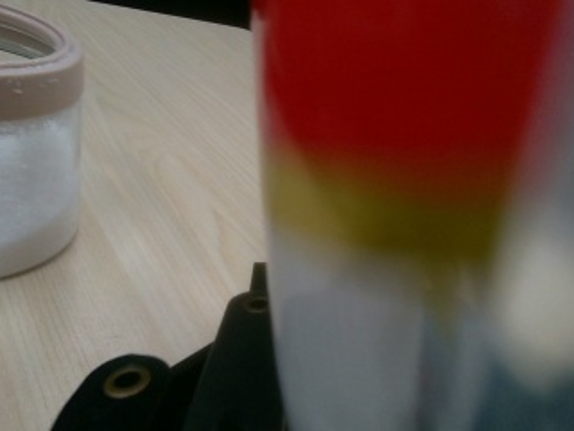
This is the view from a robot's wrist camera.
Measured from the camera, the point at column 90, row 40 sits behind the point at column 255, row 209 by 15.0 cm.
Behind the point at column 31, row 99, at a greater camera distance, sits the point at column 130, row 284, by 5.6 cm.
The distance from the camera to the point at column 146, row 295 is 18.4 cm.
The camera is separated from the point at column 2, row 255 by 16.0 cm.
